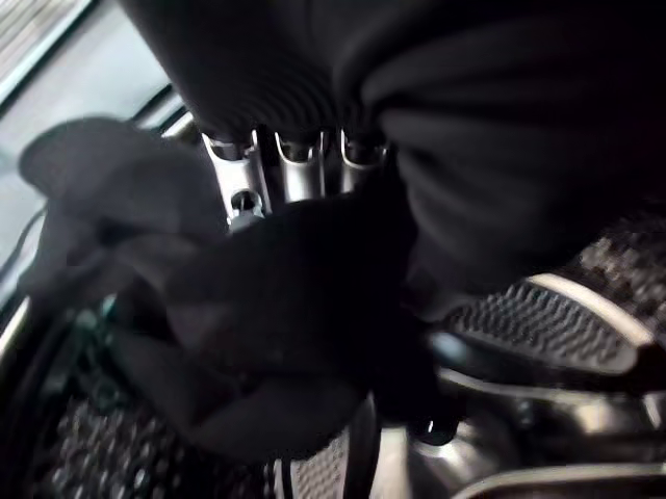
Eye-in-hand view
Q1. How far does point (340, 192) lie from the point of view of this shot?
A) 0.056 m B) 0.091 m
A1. B) 0.091 m

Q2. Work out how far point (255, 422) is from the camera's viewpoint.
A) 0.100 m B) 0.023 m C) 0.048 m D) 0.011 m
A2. A) 0.100 m

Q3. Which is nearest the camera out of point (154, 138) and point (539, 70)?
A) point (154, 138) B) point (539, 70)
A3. B) point (539, 70)

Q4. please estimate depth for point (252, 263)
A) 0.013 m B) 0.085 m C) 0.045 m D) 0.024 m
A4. B) 0.085 m

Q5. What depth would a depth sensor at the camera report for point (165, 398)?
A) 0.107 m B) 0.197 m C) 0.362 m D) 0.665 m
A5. A) 0.107 m

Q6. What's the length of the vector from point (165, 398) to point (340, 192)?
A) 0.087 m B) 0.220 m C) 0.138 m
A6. A) 0.087 m

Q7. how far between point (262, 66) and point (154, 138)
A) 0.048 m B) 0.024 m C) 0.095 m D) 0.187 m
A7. C) 0.095 m

